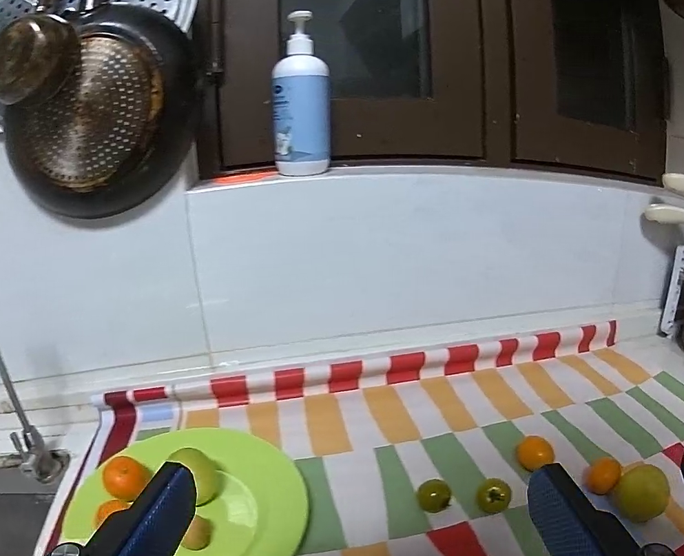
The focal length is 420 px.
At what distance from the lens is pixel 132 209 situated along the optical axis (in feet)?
1.339

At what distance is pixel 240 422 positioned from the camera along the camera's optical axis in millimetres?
438

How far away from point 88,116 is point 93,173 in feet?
0.186

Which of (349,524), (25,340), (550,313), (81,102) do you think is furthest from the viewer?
(550,313)

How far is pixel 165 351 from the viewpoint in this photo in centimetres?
46.0

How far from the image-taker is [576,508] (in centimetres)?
7.4

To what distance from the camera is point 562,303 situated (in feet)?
1.802

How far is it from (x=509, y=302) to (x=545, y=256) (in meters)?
0.081

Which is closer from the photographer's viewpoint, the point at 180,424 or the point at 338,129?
the point at 180,424

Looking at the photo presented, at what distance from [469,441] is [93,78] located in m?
0.514

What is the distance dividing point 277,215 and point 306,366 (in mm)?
173

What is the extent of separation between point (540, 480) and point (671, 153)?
0.786 metres

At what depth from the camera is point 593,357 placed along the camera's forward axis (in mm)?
531

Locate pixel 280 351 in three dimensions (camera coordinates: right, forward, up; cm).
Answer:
(-7.2, 48.7, -8.5)

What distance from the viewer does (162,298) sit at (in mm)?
442

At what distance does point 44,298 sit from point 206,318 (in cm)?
20.7

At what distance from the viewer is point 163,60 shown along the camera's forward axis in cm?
33.4

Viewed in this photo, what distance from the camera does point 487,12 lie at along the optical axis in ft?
1.566

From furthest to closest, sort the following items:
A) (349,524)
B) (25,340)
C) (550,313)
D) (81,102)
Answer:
(550,313) → (25,340) → (81,102) → (349,524)

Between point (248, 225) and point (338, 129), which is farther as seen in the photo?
point (338, 129)

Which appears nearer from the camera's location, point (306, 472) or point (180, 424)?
point (306, 472)

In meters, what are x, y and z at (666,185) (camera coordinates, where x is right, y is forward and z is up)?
(0.462, 0.473, 0.157)

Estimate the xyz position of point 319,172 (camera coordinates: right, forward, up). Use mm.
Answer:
(-25, 461, 118)
